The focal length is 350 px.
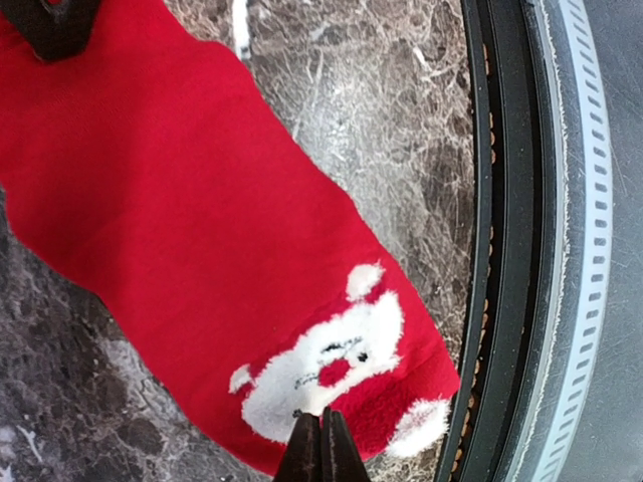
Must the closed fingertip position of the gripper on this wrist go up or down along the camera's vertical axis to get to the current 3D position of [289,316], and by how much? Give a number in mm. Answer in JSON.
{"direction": "up", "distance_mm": 30}

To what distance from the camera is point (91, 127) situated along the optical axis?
0.08 metres

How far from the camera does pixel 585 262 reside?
6.00 inches

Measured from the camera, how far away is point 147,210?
0.09 m

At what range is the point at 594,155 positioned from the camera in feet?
0.50

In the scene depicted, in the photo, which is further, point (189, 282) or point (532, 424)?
point (532, 424)

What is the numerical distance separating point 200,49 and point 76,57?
4.2 centimetres

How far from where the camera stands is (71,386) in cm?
9.3

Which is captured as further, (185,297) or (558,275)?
(558,275)

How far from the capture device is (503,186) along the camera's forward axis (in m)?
0.14

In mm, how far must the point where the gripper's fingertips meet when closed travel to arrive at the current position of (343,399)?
21

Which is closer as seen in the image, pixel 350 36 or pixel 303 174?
pixel 303 174

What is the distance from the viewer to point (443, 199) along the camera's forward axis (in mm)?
127

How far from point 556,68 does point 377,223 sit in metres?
0.14

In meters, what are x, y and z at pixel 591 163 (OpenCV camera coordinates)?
(0.161, -0.046, 0.151)

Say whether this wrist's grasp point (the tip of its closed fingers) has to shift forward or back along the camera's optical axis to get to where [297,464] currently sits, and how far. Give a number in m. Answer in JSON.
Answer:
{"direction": "back", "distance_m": 0.029}

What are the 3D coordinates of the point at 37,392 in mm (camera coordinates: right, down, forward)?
(-100, 55, 89)

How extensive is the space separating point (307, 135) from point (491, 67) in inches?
3.90

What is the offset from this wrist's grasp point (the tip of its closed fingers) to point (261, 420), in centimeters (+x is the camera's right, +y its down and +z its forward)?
(-1.9, 0.7, 1.3)

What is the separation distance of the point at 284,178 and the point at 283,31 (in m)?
0.06

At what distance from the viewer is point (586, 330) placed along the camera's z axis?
0.16 metres

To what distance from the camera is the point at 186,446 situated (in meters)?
0.10

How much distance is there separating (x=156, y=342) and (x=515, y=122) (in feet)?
0.57

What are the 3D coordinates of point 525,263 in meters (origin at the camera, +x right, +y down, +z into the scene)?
(0.101, 0.010, 0.142)

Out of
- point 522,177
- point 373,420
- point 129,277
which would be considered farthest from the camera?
point 522,177

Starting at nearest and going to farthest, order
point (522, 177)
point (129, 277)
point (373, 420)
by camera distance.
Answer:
point (129, 277), point (373, 420), point (522, 177)

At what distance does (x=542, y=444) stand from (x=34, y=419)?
262 mm
